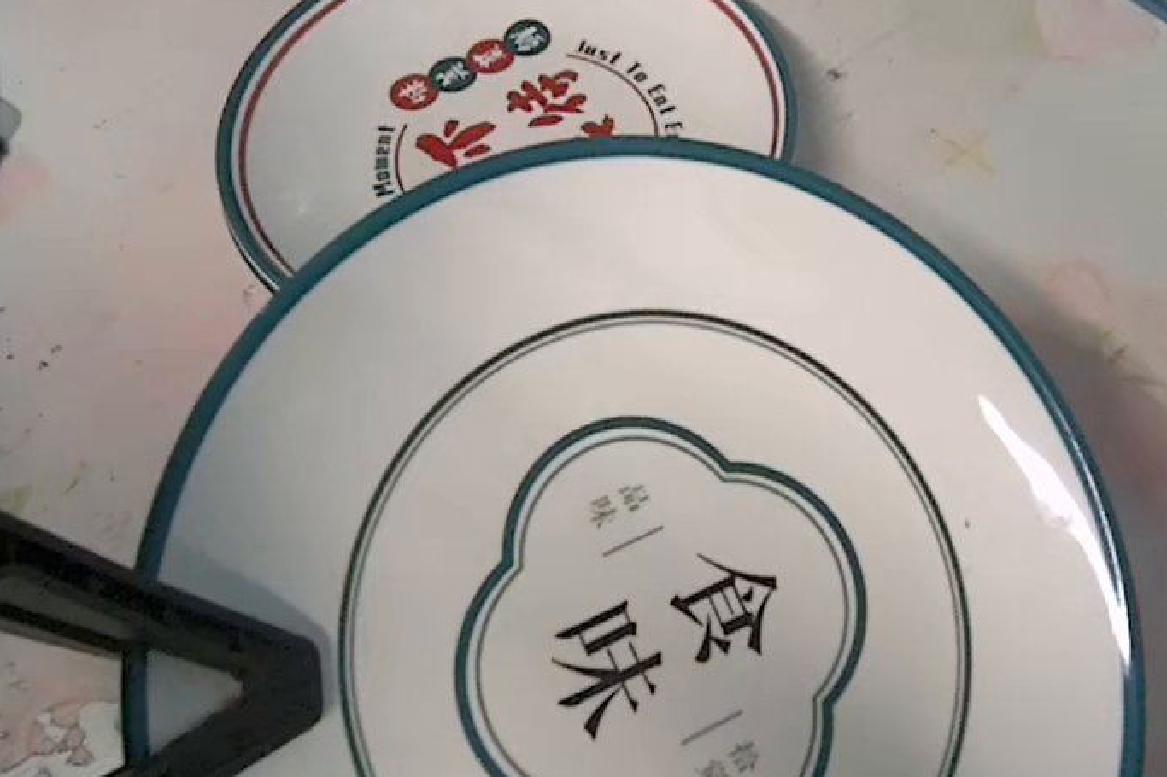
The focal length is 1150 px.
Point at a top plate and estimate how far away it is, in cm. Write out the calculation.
Pixel: (506, 36)
Endpoints: (218, 147), (753, 11)
Size in pixels = sqrt((753 - 218)^2 + (147 - 11)^2) = 552 px
True size: about 20.0 cm
Depth = focal length * true size / size in pixels = 1150 * 20.0 / 552 = 41.7 cm
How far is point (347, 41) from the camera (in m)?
0.440
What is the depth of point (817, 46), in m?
0.469
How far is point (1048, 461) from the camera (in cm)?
24.3
